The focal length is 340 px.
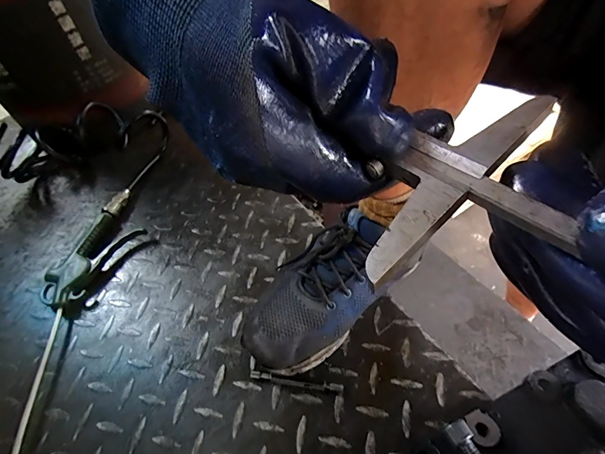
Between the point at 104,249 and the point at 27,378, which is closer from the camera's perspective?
the point at 27,378

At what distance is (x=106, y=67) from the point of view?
0.555 meters

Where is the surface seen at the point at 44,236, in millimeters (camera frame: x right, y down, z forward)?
(-374, 14, 500)

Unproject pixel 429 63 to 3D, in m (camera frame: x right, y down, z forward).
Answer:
(0.076, -0.098, 0.205)

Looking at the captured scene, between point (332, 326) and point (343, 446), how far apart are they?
0.334ft

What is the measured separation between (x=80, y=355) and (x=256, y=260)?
218 millimetres

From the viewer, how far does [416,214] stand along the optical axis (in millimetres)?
110

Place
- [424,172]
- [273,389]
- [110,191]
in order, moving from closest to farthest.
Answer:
1. [424,172]
2. [273,389]
3. [110,191]

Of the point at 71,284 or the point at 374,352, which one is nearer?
the point at 374,352

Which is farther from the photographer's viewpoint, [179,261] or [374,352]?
[179,261]

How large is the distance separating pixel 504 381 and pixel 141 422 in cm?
56.8

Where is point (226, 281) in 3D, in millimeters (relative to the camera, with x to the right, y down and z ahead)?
(-94, 67, 425)

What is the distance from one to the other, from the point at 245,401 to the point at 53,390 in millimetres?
204

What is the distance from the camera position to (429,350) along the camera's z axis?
13.60 inches

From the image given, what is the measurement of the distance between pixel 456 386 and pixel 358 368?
0.092m

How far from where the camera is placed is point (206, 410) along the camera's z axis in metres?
0.330

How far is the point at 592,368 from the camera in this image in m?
0.307

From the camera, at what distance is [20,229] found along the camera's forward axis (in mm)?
514

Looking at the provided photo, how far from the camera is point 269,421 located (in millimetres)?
320

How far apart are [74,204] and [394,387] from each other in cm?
52.3

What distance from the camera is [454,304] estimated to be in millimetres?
685

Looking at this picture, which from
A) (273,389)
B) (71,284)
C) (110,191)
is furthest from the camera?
(110,191)

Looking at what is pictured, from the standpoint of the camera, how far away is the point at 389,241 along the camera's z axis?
0.106 m
